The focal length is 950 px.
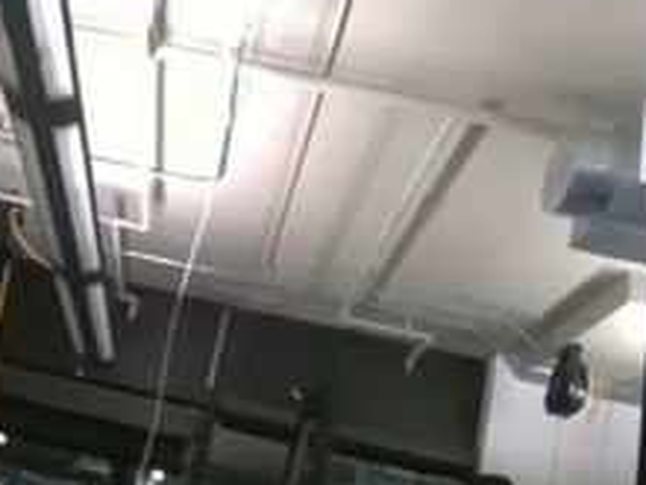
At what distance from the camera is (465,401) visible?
5546 mm

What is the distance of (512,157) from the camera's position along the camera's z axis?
392.5cm

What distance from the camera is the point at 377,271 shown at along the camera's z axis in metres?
4.921

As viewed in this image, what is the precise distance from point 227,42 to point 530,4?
98.7 cm

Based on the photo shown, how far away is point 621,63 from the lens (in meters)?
3.357

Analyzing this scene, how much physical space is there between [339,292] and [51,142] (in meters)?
2.813

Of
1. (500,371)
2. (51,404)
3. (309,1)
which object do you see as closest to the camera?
(309,1)

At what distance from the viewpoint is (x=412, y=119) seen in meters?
3.762

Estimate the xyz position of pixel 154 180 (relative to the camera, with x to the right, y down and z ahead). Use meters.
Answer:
(-0.766, -0.275, 4.257)

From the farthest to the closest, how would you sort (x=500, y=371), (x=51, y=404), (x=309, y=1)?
(x=500, y=371) → (x=51, y=404) → (x=309, y=1)

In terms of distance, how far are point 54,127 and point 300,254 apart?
2479 millimetres

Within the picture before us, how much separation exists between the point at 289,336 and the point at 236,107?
2097 millimetres

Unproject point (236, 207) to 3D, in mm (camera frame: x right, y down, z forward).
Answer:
(-420, -161, 4504)

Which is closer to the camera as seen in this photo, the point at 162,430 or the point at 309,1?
the point at 309,1

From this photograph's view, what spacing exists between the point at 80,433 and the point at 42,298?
81.3 centimetres

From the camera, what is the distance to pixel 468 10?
10.530 feet

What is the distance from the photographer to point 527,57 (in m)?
3.373

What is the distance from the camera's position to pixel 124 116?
377.0 cm

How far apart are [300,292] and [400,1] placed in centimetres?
235.0

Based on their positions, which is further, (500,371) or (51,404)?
(500,371)

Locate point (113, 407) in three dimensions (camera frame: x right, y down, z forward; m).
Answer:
(-1.164, 0.905, 5.106)

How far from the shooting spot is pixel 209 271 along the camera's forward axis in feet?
17.003
